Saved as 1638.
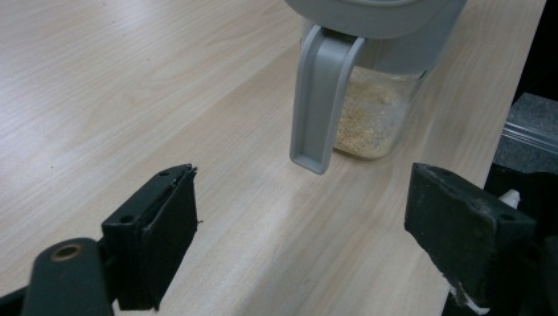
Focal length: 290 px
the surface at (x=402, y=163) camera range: 19.3 cm
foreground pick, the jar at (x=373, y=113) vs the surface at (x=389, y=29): the surface at (x=389, y=29)
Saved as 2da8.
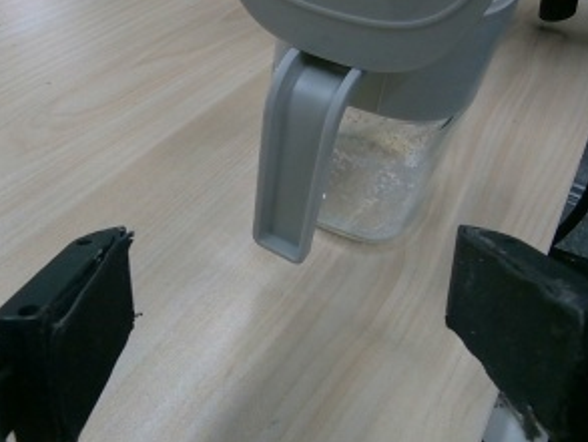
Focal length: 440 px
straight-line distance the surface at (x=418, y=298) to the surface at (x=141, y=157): 15.4 cm
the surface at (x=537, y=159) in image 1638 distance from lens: 93.0 cm
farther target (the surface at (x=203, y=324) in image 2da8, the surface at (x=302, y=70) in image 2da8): the surface at (x=203, y=324) in image 2da8
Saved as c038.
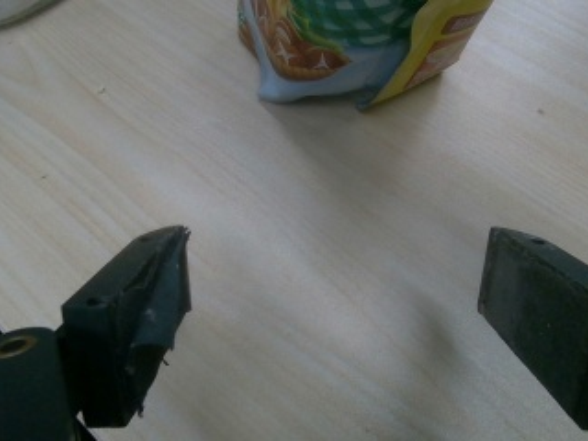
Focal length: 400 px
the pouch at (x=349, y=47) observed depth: 12.7 cm
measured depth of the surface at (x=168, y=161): 14.7 cm
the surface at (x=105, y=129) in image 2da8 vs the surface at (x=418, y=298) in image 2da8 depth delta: 5.2 cm
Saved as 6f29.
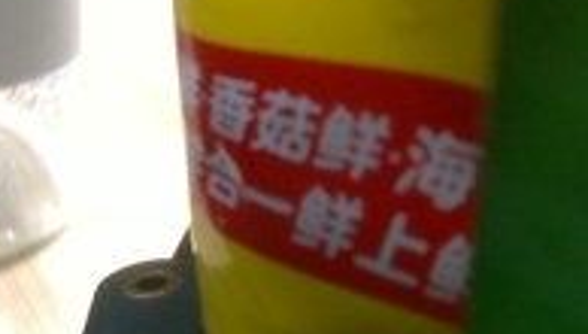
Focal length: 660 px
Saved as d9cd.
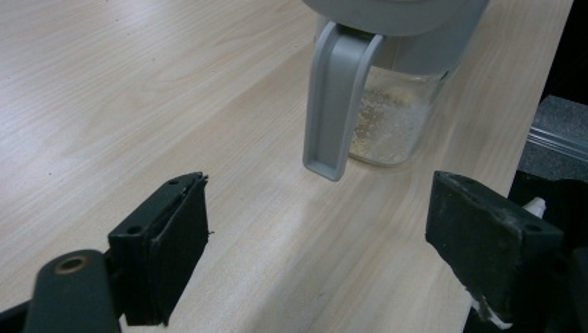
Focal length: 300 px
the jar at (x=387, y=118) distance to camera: 16.1 cm
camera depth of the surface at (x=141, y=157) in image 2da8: 22.7 cm
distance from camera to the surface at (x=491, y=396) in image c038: 11.3 cm
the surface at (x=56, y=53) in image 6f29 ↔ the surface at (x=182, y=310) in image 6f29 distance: 12.3 cm
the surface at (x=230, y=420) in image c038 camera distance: 11.0 cm
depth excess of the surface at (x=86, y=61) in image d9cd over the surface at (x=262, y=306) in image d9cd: 12.7 cm
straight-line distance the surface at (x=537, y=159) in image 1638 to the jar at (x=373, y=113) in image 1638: 110.3 cm
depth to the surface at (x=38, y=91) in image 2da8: 25.8 cm
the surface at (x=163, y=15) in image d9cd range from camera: 32.7 cm
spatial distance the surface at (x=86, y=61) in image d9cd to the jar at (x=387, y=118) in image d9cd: 26.9 cm
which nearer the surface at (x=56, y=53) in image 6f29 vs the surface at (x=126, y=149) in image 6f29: the surface at (x=56, y=53) in image 6f29
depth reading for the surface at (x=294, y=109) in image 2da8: 12.8 cm
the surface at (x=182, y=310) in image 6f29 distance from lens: 7.6 cm
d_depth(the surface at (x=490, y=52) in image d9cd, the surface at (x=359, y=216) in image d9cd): 10.9 cm
